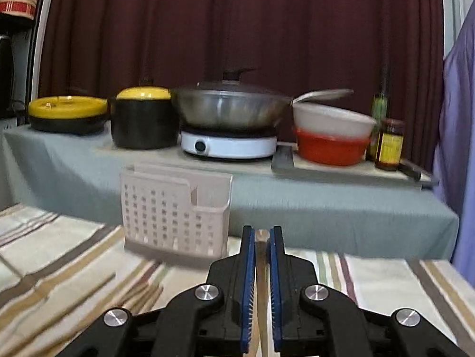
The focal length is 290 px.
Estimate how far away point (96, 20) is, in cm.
107.2
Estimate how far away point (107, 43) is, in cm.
109.9
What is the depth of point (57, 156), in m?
0.654
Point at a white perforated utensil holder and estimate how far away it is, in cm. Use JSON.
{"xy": [177, 220], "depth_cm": 43.3}
